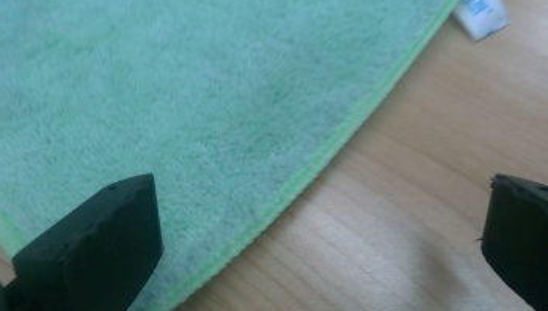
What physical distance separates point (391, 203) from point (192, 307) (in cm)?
7.6

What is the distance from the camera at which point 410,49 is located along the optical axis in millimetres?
152

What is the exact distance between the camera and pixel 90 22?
174mm

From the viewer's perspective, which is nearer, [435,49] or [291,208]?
[291,208]

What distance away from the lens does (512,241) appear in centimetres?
7.3

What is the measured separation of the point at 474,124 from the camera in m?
0.132

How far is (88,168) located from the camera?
0.442 ft

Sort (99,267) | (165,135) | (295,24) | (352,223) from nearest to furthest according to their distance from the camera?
(99,267), (352,223), (165,135), (295,24)

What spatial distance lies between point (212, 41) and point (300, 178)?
81 mm

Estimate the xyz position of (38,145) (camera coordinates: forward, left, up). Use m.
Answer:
(0.143, 0.096, 0.004)

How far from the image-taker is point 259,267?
11.4cm

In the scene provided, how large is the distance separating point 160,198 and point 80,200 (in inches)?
1.00

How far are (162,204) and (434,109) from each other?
0.370ft

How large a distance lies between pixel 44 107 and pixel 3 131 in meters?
0.018

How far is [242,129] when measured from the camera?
139 millimetres

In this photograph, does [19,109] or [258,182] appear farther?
[19,109]

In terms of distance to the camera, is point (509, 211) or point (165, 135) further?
point (165, 135)

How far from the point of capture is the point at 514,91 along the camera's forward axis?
0.138 m

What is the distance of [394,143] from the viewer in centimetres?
13.1

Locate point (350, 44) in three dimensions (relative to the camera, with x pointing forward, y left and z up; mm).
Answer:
(156, -35, 50)

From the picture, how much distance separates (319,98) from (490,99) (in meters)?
0.070

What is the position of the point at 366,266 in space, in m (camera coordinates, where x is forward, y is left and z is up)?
(0.111, -0.031, -0.037)

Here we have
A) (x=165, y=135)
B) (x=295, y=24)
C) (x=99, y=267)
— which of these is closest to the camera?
(x=99, y=267)
